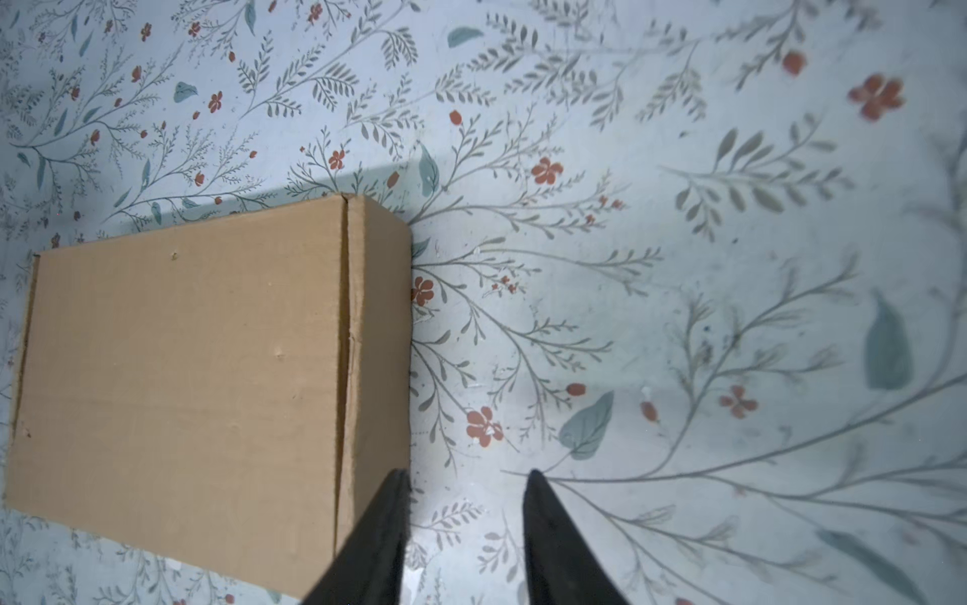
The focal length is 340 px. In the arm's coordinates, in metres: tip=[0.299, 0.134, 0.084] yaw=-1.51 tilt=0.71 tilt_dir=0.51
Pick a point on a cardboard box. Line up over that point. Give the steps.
Cardboard box: at (209, 425)
Going straight down, the gripper lands at: (516, 429)
Gap right in the picture ≈ -0.143 m
Gap up in the picture ≈ 0.002 m
Picture right, in the arm's axes = (cos(yaw), sin(yaw)) = (cos(-1.51), sin(-1.51)) = (0.061, -0.998)
Picture up, in the arm's axes = (-sin(yaw), cos(yaw)) = (0.998, 0.061)
Move = gap right × picture right + gap up × picture up = -0.143 × (0.061, -0.998) + 0.002 × (0.998, 0.061) = (-0.007, 0.143) m
New position = tip + move = (0.299, 0.134) + (-0.007, 0.143) = (0.292, 0.277) m
Length of the move = √((-0.007)² + 0.143²) = 0.143 m
Lined up to begin with (within 0.02 m)? 0.143 ≥ 0.02, so no
